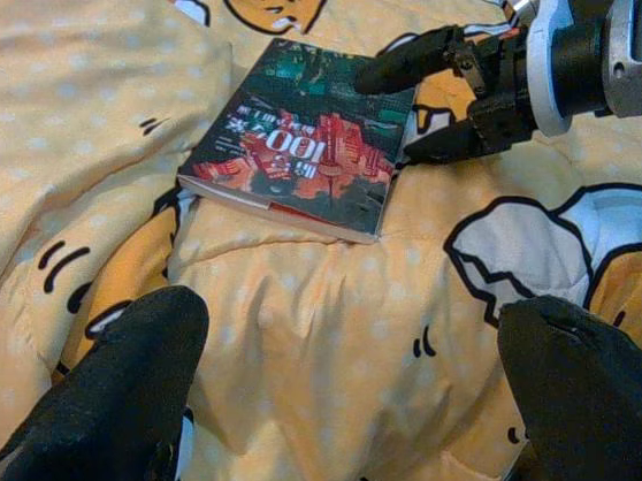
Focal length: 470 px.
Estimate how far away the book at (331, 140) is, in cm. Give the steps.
Physical size ≈ 13.5 cm
Edge pixels: (225, 109), (399, 161)
Apparent size = sqrt((399 - 225)^2 + (161 - 109)^2) = 182 px
Distance from the camera = focal length * physical size / apparent size = 470 * 13.5 / 182 = 34.9 cm
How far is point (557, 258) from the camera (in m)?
0.304
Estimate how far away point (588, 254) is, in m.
0.311
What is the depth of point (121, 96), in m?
0.327
